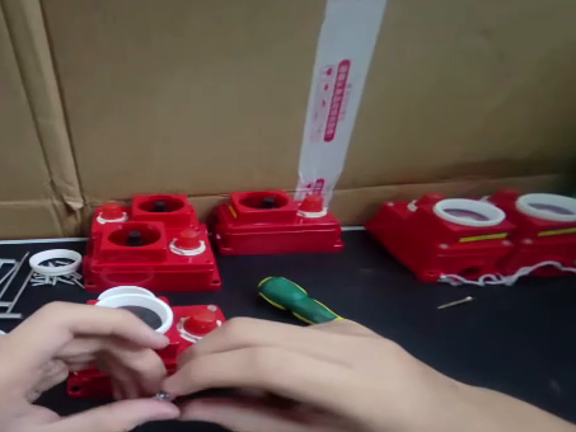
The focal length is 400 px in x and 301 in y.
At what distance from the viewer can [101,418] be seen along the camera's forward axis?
0.13 m

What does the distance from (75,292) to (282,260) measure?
0.23 metres

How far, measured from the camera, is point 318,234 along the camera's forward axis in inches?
17.86

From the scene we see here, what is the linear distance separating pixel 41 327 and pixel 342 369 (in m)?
0.11

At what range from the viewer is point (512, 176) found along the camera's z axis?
558 millimetres

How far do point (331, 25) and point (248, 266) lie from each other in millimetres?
261

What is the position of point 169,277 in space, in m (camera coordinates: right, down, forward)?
(-0.099, 0.068, 0.347)

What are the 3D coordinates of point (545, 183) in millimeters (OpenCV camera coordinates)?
(250, -30, 573)

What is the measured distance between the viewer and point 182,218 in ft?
1.29

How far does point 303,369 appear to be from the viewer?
0.14m

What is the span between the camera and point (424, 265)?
17.49 inches

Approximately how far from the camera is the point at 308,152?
46.2 cm

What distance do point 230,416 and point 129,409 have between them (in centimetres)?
4.7

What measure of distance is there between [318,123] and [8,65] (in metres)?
0.28

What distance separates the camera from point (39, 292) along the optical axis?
31.6cm

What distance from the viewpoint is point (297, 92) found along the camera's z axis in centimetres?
41.9

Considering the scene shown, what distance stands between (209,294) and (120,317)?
238 millimetres

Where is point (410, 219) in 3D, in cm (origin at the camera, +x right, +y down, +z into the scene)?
(11.2, 1.2, 47.6)
